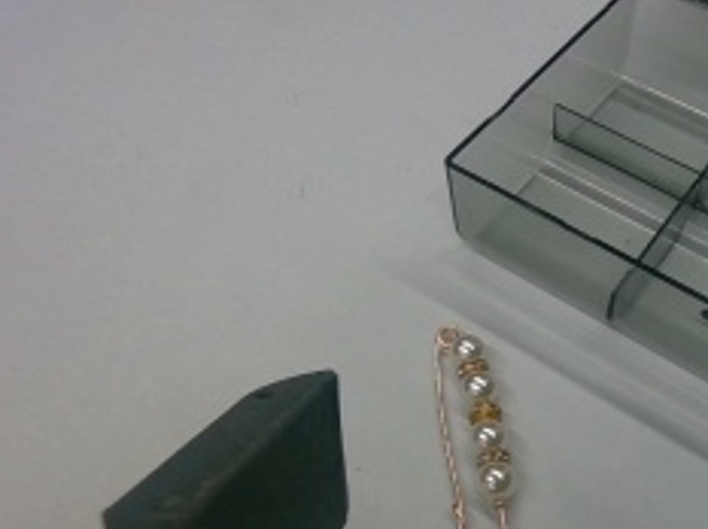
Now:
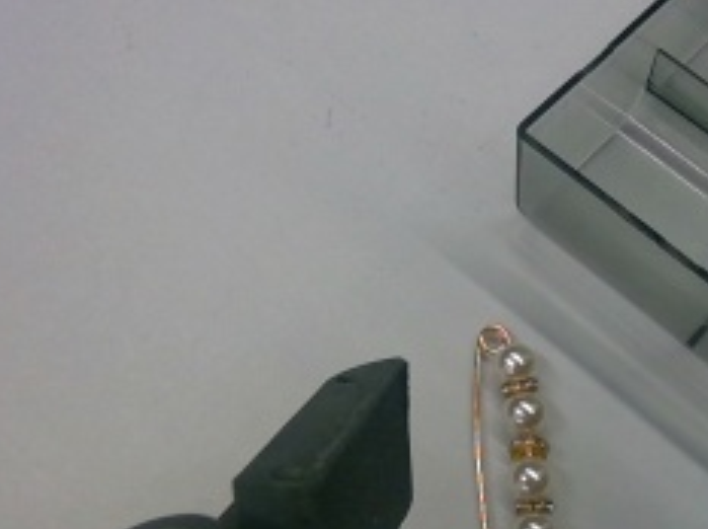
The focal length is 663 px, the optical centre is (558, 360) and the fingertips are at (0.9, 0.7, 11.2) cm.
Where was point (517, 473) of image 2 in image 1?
[477, 434]
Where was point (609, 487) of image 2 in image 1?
[556, 440]
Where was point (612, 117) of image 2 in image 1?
[530, 161]
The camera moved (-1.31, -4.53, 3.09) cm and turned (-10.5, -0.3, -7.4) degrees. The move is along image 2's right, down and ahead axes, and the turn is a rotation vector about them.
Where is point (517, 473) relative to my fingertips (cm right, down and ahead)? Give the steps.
Match in image 1: (477, 434)
Lens distortion: small
Without the rotation = (477, 434) rotated by (10.5, 0.3, 7.4) degrees = (480, 302)
Shift in y = 302 - 473 = -171 px
Pixels from centre = 302 - 360 = -58 px
Depth = (focal length × move down - pixels from centre × move ahead) / shift = (663 × (-4.53) - (-58) × 3.09) / (-171) = (-3003.39 - (-179.22)) / (-171) = -2824.17 / (-171) = 16.5 cm
Right of the camera = (x - centre x) × depth / focal length = (517 - 558) × 16.5 / 663 = -1.0 cm
Down from the camera = (y - centre y) × depth / focal length = (473 - 360) × 16.5 / 663 = 2.8 cm
From the fingertips = (right, down, depth) - fingertips = (-1.0, 2.8, 16.5) - (0.9, 0.7, 11.2) = (-1.9, 2.1, 5.3) cm
Would the fingertips close on that exact spot? no
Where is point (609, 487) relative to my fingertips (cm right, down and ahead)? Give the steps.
Match in image 1: (556, 440)
Lens distortion: small
Without the rotation = (556, 440) rotated by (10.5, 0.3, 7.4) degrees = (557, 318)
Shift in y = 318 - 487 = -169 px
Pixels from centre = 318 - 360 = -42 px
Depth = (focal length × move down - pixels from centre × move ahead) / shift = (663 × (-4.53) - (-42) × 3.09) / (-169) = (-3003.39 - (-129.78)) / (-169) = -2873.61 / (-169) = 17.0 cm
Right of the camera = (x - centre x) × depth / focal length = (609 - 558) × 17.0 / 663 = 1.3 cm
Down from the camera = (y - centre y) × depth / focal length = (487 - 360) × 17.0 / 663 = 3.3 cm
From the fingertips = (right, down, depth) - fingertips = (1.3, 3.3, 17.0) - (0.9, 0.7, 11.2) = (0.4, 2.6, 5.8) cm
Would the fingertips close on that exact spot? no
